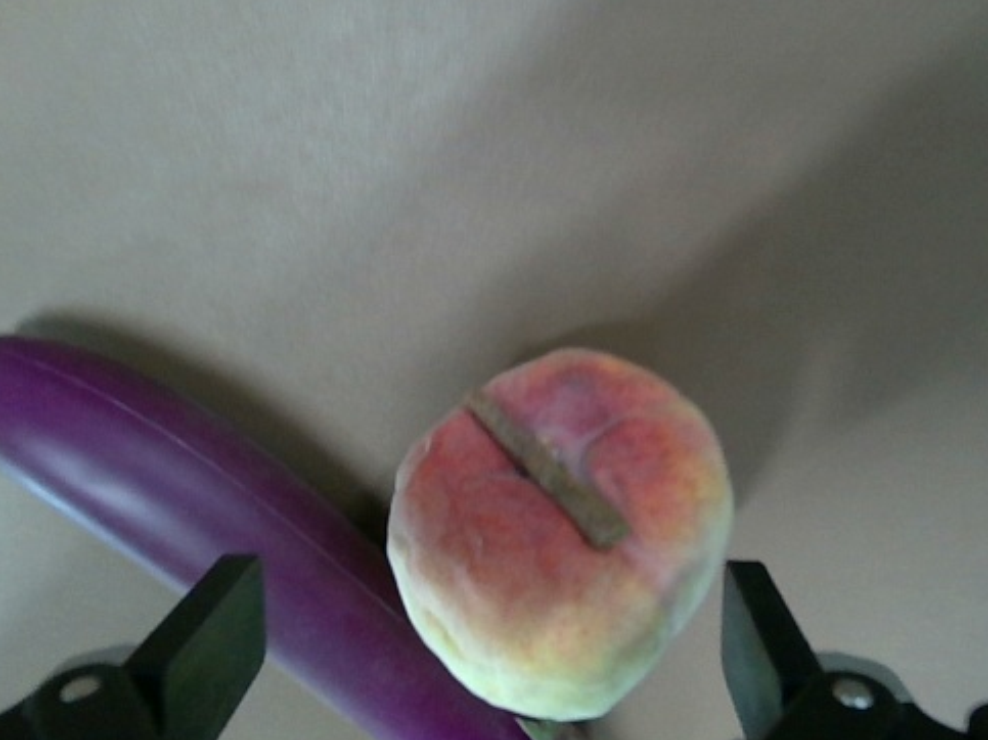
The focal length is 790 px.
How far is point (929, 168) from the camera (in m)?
0.185
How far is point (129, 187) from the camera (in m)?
0.204
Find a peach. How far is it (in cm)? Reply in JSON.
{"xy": [543, 620], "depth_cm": 14.3}
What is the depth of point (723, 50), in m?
0.182
